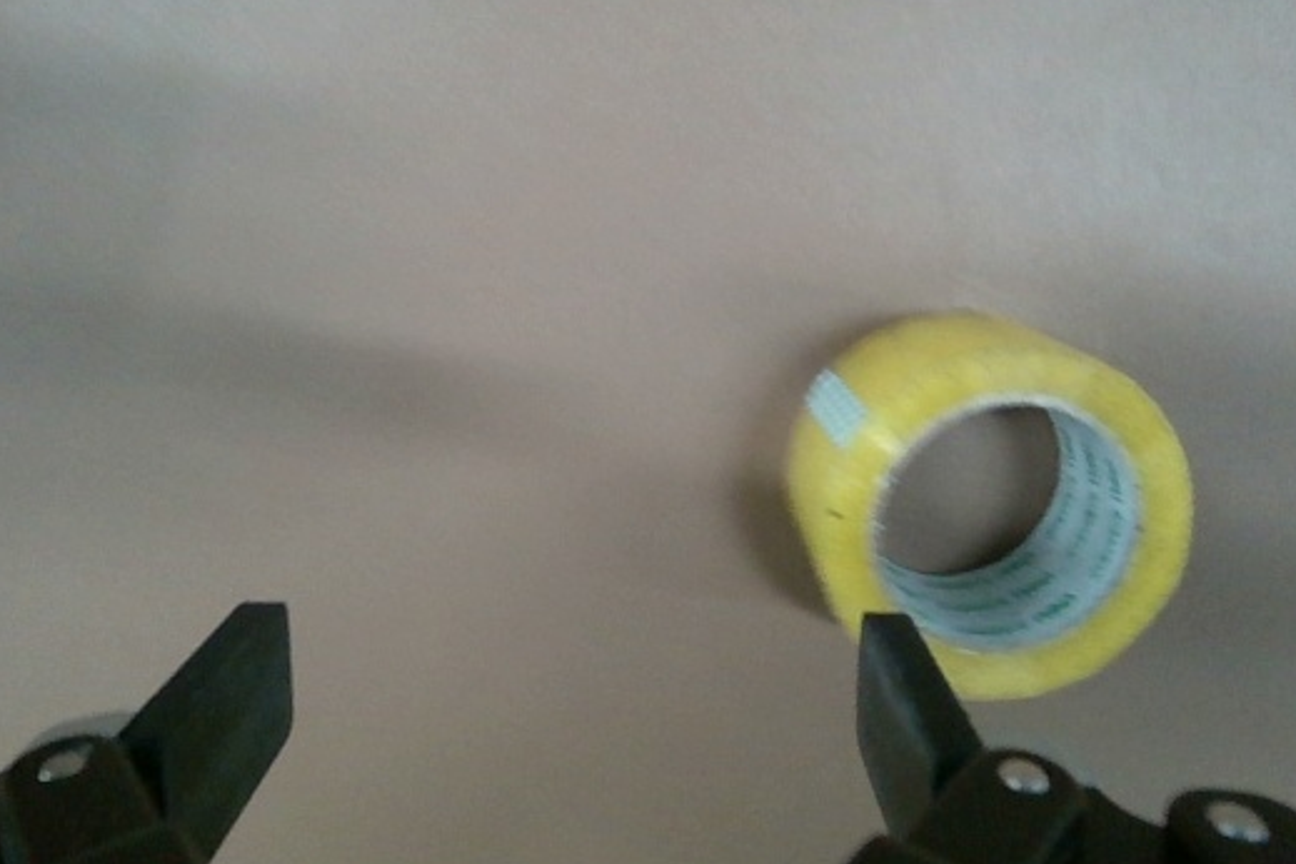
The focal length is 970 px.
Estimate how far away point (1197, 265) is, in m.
0.312
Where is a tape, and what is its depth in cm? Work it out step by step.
Location: (1020, 625)
Edges: (808, 401), (1163, 604)
Size in the image = √((1163 - 808)² + (604 - 401)²) = 409 px
Physical size ≈ 11.9 cm
Depth = focal length · physical size / size in the image = 970 · 11.9 / 409 = 28.2 cm
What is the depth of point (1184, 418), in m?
0.321
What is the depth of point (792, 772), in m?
0.342
